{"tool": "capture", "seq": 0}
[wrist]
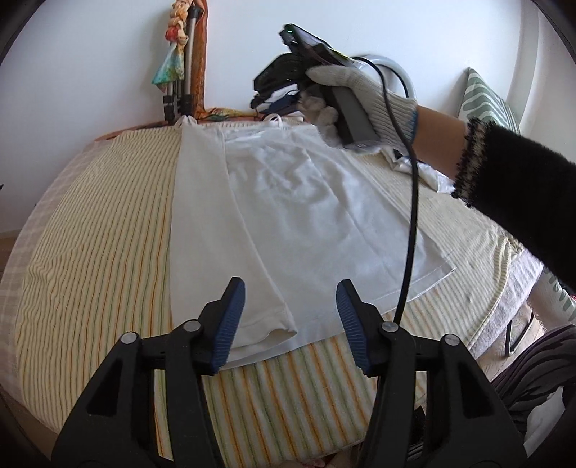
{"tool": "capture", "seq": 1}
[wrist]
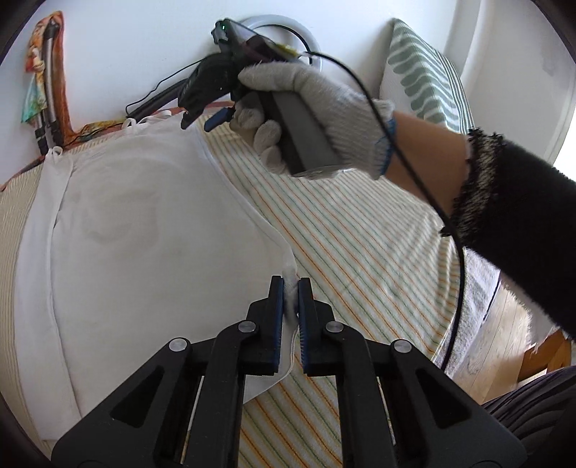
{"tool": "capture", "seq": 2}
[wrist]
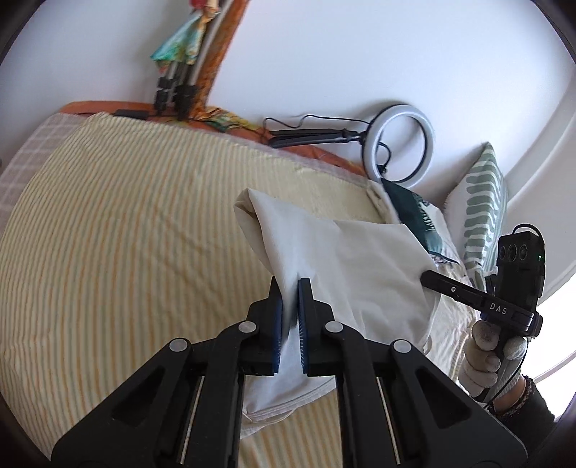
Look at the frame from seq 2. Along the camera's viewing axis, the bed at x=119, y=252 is 16.0 centimeters out.
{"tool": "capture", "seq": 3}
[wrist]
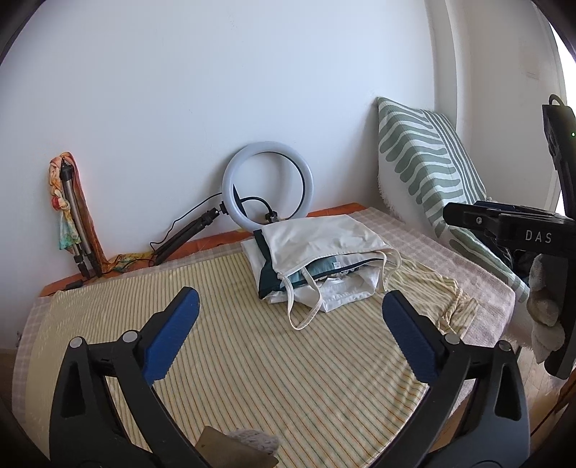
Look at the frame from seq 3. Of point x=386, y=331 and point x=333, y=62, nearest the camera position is point x=386, y=331.
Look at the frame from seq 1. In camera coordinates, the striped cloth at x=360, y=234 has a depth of 22.4 centimeters.
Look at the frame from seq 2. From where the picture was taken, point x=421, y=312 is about 15.0 centimeters away.
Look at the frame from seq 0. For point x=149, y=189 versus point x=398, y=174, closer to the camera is point x=149, y=189.
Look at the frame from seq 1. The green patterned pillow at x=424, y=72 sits 48.4 centimeters from the camera.
